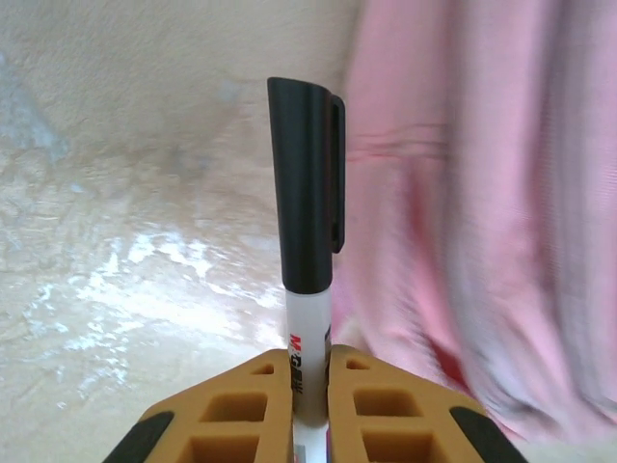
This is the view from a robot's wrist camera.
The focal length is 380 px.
Which has the larger depth value, the black cap near (307, 184) or the point at (254, 352)?
point at (254, 352)
Give me the depth of the white marker near (308, 352). I need it in metres. Number only.
0.077
Give me the range from the camera to the point at (62, 211). I need it in metres. Number only.
0.133
What's the depth to the point at (170, 15) in metres? Number only.
0.126
Tell me: the point at (105, 105) or the point at (260, 327), which is nearer the camera?
point at (105, 105)
Find the real distance, not the image one, between the point at (260, 327) and the white marker near (308, 352). I need it in metres. Number only.
0.093
Find the distance between the point at (55, 80) and the camera. I need it in metres. Number only.
0.122
What's the distance from my viewpoint to the point at (58, 257) in metres? Number only.
0.136
